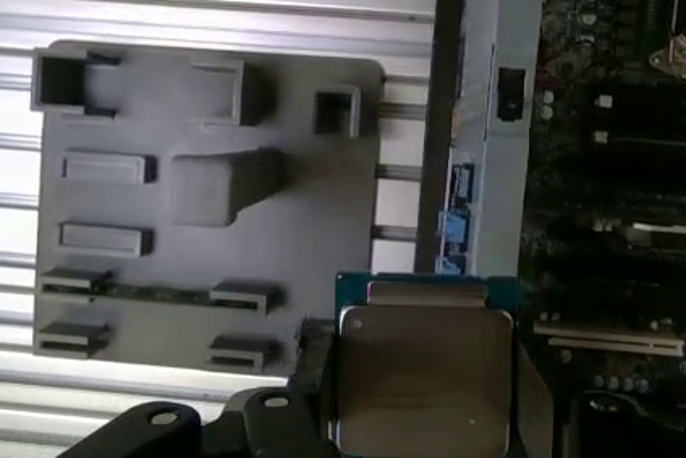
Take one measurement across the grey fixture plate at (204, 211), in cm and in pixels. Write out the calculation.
Real size ≈ 21.8 cm
Opposite edges: (40, 200), (373, 220)
Apparent size = √((373 - 40)² + (220 - 200)²) = 334 px
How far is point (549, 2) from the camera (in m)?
0.381
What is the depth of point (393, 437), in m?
0.157
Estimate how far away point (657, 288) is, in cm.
38.6
